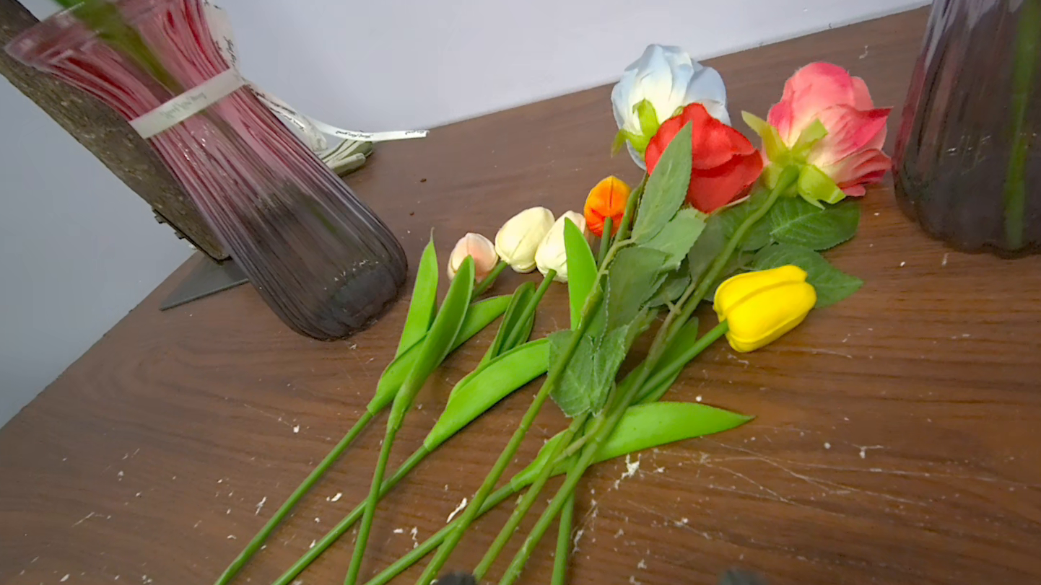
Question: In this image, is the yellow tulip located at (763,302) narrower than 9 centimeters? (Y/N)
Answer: Y

